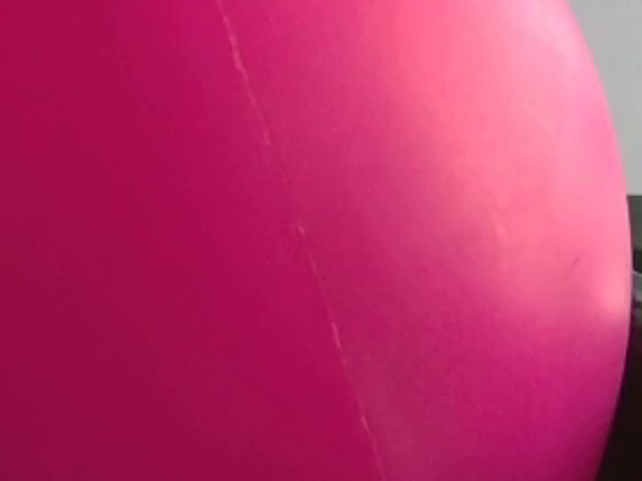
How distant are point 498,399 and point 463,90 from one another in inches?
0.95

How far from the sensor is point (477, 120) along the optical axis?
7.3cm

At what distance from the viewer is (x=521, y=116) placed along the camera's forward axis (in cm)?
7.6

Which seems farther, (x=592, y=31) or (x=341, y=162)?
(x=592, y=31)

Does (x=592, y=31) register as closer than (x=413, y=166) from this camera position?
No

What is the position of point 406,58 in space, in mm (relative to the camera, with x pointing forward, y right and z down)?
(70, 6, -13)

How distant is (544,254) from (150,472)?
35mm

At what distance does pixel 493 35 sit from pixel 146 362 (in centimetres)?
3.5

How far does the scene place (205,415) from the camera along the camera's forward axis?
0.075m

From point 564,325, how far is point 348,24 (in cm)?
3.1

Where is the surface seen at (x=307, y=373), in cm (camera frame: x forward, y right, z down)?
(7.4, -0.1, 0.9)

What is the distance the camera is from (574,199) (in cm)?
8.0

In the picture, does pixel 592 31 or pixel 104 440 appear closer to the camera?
pixel 104 440

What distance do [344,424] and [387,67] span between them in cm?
2.6

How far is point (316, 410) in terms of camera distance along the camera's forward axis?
0.075 metres

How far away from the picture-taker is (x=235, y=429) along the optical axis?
75mm

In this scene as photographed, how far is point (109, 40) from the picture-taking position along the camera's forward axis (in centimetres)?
6.6

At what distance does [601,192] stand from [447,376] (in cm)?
2.1

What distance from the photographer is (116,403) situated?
0.247 ft

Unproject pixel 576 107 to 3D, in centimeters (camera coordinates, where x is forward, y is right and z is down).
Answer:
(8.1, 2.1, -1.1)

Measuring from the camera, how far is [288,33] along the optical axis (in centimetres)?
6.7
